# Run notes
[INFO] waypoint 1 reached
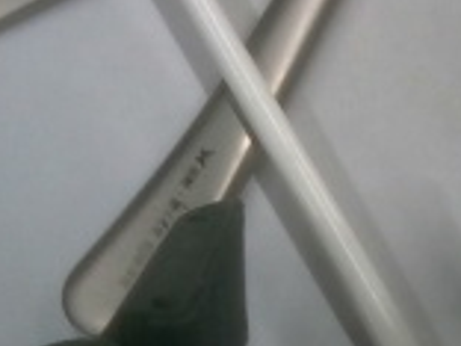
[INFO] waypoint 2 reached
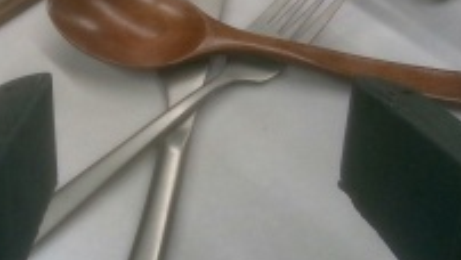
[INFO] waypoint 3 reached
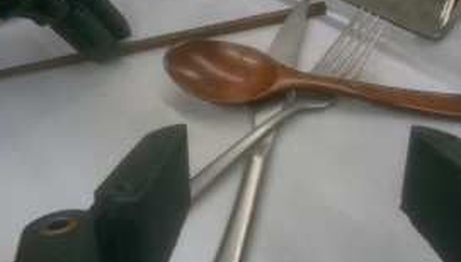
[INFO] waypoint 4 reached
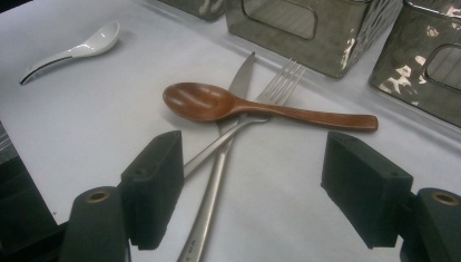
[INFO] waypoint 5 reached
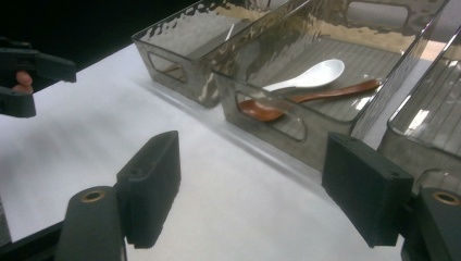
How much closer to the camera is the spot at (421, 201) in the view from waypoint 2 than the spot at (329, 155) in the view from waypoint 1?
4.0 centimetres
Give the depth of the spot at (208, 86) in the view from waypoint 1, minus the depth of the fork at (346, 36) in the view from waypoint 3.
-10.3 centimetres
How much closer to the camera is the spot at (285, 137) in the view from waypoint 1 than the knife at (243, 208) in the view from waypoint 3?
5.4 centimetres
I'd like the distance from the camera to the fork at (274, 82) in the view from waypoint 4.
24.0 centimetres
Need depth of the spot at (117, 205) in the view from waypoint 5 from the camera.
6.1 centimetres
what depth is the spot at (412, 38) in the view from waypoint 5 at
32.8 centimetres
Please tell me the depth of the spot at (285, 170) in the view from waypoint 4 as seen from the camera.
18.7 centimetres
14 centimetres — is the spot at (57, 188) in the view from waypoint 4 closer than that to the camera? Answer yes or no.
no
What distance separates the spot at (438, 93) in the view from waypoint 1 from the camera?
12.4 centimetres
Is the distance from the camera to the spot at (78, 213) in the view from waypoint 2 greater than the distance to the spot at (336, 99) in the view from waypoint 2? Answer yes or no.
no
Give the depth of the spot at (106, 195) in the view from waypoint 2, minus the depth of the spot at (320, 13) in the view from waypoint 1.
5.3 centimetres
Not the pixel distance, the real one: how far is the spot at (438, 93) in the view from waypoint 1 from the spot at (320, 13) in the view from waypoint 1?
2.8 centimetres
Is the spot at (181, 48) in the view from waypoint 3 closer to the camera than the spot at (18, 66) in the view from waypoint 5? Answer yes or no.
yes
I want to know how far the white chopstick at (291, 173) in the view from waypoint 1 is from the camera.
12.4 centimetres
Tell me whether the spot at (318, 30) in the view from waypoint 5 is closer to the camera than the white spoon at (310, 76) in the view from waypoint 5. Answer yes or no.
no
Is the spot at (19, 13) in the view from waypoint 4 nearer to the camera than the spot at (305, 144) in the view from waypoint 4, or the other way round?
the spot at (305, 144) in the view from waypoint 4
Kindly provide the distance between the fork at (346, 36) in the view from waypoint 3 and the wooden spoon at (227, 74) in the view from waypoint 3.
8.5 centimetres
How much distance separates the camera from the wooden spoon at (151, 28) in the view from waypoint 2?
19.2 centimetres
